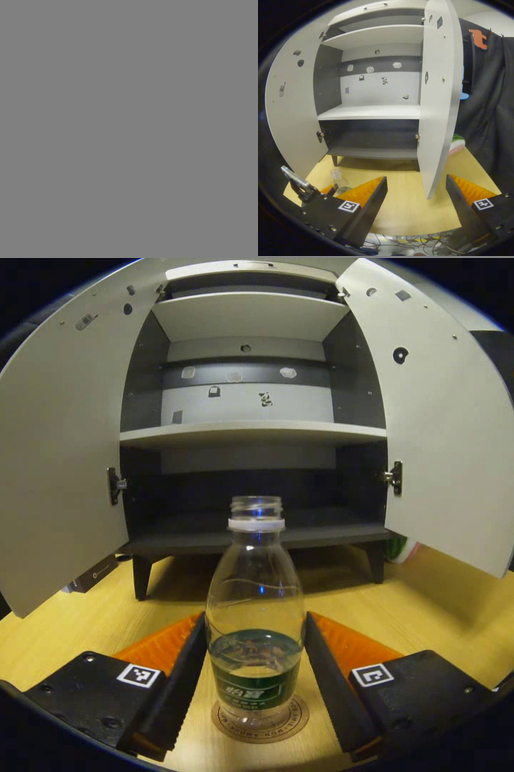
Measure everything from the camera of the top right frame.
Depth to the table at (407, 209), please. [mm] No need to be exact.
343 mm
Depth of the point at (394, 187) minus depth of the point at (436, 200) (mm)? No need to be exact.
110 mm
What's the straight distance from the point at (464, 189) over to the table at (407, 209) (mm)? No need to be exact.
396 mm
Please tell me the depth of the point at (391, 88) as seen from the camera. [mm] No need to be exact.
620 mm
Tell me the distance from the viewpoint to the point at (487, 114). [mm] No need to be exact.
624 mm
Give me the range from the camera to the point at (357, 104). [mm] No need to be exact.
645 mm
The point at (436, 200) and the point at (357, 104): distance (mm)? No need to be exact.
689 mm
